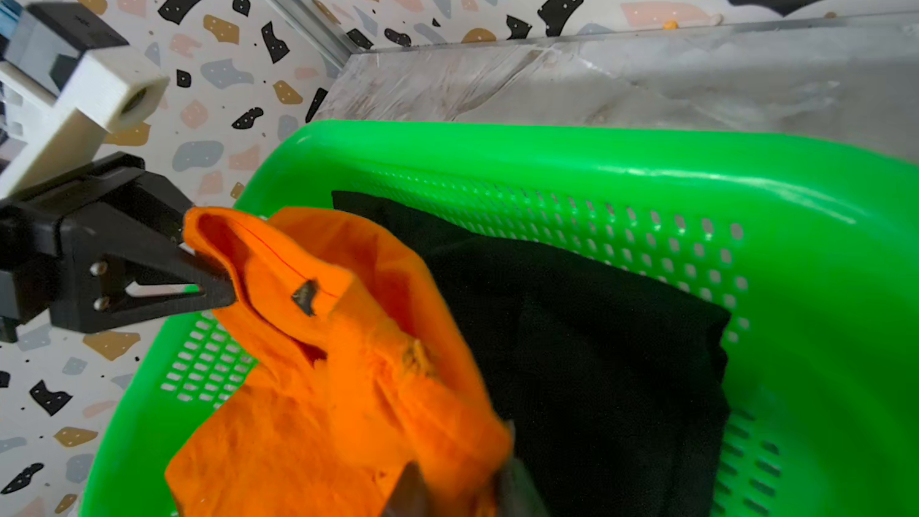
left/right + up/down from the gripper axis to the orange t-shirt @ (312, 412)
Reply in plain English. It's 8.9cm left and 9.7cm down.
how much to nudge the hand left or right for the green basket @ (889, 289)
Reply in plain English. My estimate is 9.2cm right.
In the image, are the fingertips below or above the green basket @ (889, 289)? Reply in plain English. The fingertips appear below the green basket @ (889, 289) in the image.
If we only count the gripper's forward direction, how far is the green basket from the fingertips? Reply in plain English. Estimated 1.5cm.
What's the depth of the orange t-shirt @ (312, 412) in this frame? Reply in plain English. It's about 23.5cm away.
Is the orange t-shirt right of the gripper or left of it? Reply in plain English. Left.
